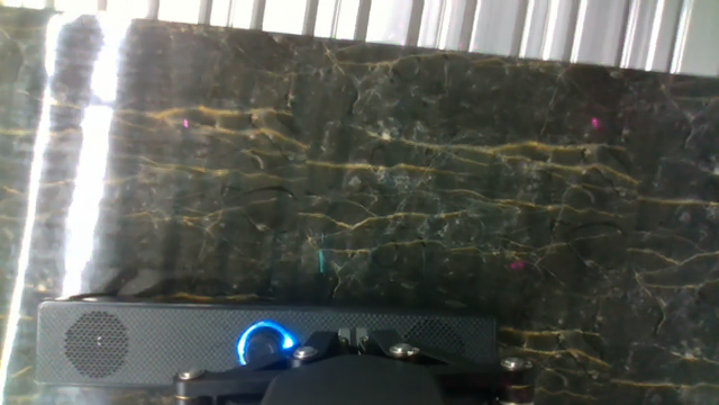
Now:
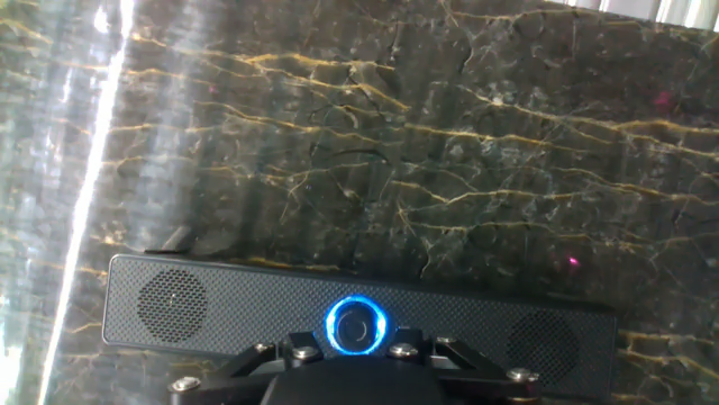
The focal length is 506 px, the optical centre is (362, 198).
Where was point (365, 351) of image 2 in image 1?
hidden
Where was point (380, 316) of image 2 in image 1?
[286, 338]
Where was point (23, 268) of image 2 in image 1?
out of view
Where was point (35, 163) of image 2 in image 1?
out of view
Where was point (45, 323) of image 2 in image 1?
out of view
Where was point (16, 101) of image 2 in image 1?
out of view
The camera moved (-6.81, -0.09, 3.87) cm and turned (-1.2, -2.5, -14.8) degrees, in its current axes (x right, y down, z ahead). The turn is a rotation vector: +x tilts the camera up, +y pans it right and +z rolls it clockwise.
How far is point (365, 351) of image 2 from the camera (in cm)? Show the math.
Same point in image 1: hidden, so can't triangulate
Depth ≈ 29.6 cm
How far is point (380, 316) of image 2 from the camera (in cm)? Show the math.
Same point in image 1: (286, 338)
Lens distortion: small
Corrected for the turn = (286, 338) rotated by (1.2, 2.5, 14.8) degrees = (277, 305)
Shift in x = 277 - 380 = -103 px
Pixels from centre = 277 - 362 = -85 px
Depth = (focal length × move right - pixels from centre × move ahead) / shift = (506 × (-6.81) - (-85) × 3.87) / (-103) = (-3445.86 - (-328.95)) / (-103) = -3116.91 / (-103) = 30.3 cm
